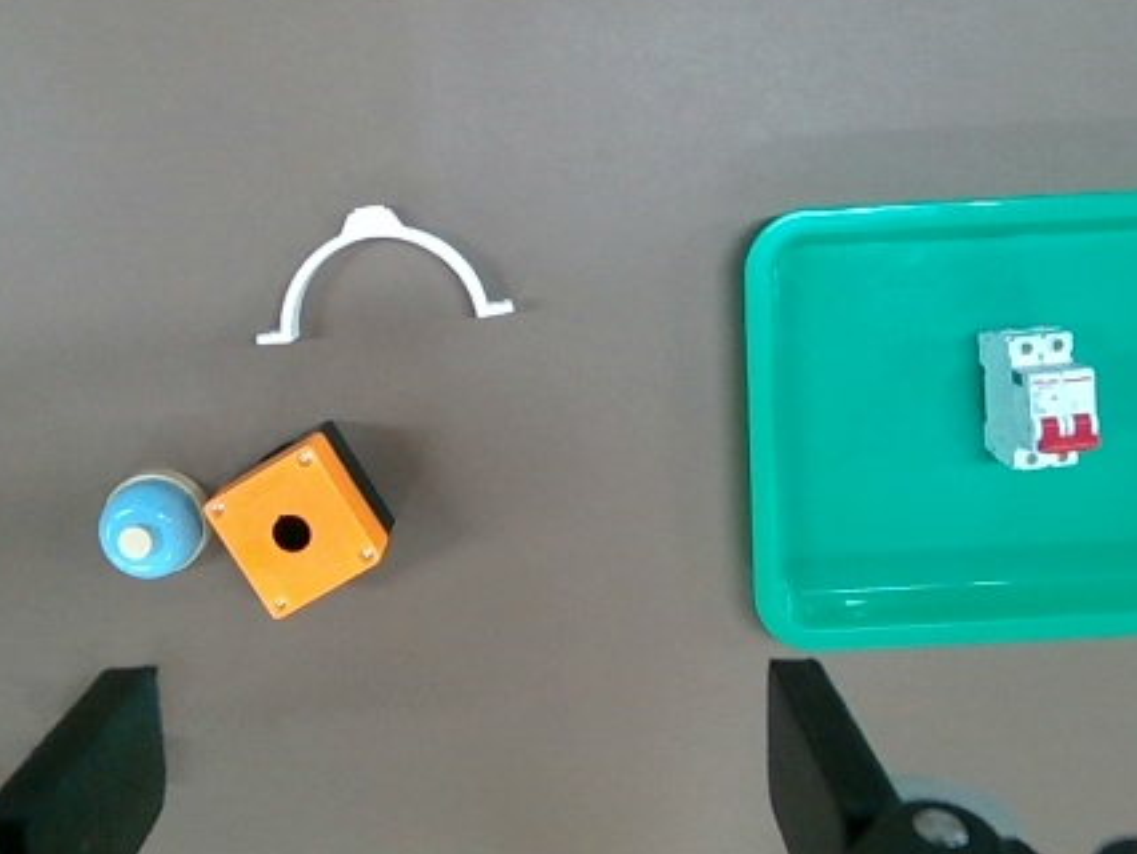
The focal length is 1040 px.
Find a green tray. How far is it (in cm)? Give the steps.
Pixel: (895, 535)
Edges: (1032, 198), (1053, 636)
Size in the image = sqrt((1053 - 1032)**2 + (636 - 198)**2) = 439 px
Real size ~ 26.1 cm
Distance = focal length * real size / size in the image = 1040 * 26.1 / 439 = 61.8 cm
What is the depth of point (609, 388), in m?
0.62
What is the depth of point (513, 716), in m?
0.65
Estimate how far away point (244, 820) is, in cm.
66.5
